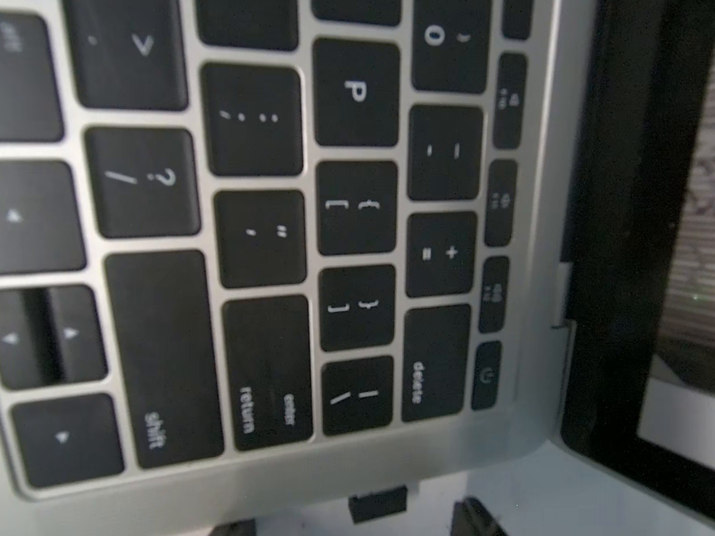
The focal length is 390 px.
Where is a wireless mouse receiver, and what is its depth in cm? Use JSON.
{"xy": [377, 504], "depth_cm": 9.8}
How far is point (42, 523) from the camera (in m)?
0.072
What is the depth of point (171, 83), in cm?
6.1
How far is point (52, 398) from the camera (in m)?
0.067
